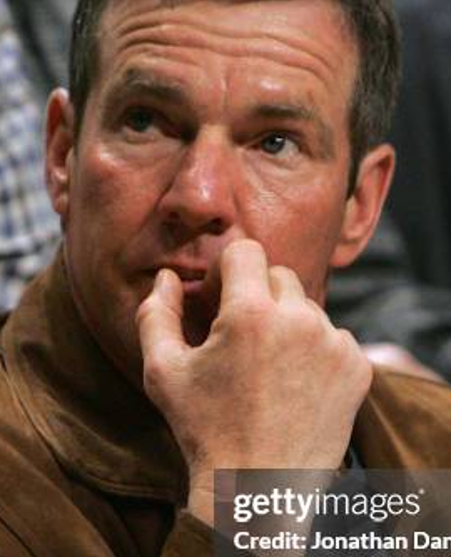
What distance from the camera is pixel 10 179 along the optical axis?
552 centimetres

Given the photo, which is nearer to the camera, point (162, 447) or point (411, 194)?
point (162, 447)

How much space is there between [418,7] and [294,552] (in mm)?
3812

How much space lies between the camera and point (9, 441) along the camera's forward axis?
149 inches

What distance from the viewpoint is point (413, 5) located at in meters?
7.24

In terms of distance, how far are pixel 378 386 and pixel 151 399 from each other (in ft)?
2.43

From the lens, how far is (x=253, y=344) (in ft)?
11.9

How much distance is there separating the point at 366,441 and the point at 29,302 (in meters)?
0.38

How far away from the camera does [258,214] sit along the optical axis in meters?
3.90

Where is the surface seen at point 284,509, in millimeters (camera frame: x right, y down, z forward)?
(47, 184, 3476)

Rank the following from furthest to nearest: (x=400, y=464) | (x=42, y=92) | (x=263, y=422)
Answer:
(x=42, y=92)
(x=400, y=464)
(x=263, y=422)

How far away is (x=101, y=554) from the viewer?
3.69 m

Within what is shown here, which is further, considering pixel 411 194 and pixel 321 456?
pixel 411 194

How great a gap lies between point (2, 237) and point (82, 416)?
1584 mm

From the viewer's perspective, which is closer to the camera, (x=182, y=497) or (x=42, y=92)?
(x=182, y=497)

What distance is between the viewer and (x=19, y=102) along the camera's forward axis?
5637 mm

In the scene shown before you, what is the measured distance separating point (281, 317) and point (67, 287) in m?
0.41

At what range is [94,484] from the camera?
3.79 m

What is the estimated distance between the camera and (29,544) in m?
3.66

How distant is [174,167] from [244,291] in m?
0.24

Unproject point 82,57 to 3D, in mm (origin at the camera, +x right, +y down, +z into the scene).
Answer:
(-134, -208, 4109)

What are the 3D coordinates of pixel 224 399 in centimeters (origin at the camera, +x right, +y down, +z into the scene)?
(0, 10, 358)

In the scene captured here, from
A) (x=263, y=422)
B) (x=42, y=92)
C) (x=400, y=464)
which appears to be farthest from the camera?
(x=42, y=92)
